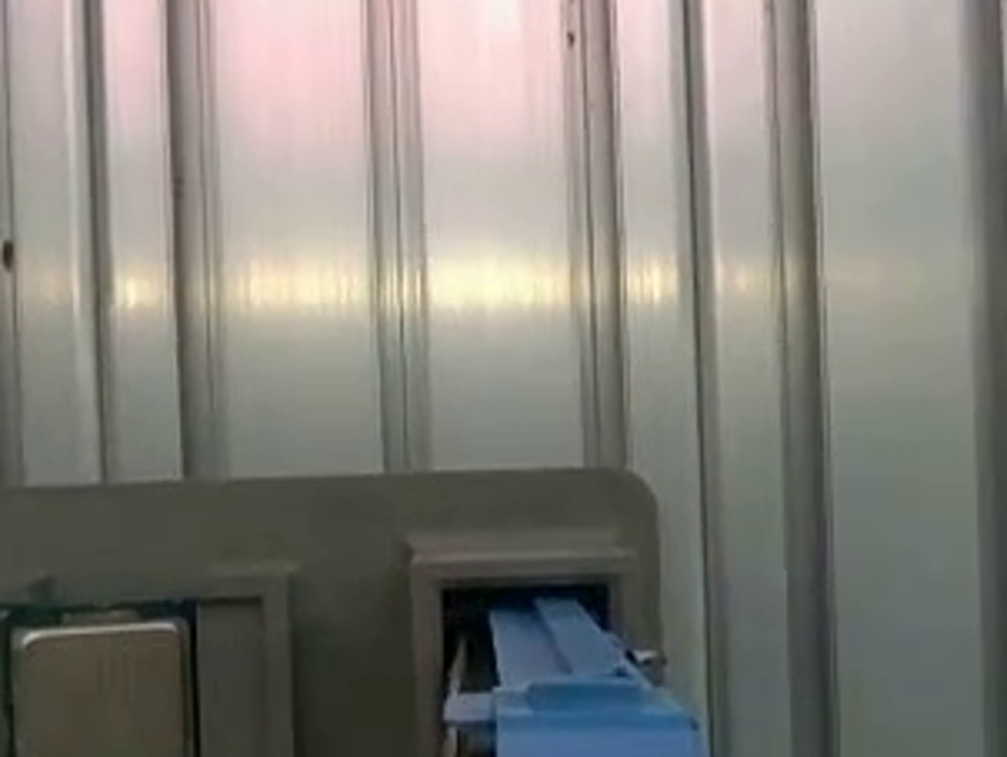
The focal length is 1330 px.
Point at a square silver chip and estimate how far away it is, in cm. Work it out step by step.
Location: (101, 715)
Edges: (11, 703), (188, 703)
Size in pixels = 188 - 11 = 177 px
True size: about 3.2 cm
Depth = focal length * true size / size in pixels = 1330 * 3.2 / 177 = 24.0 cm
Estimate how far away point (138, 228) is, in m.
0.263
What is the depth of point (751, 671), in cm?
26.8
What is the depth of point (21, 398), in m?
0.263
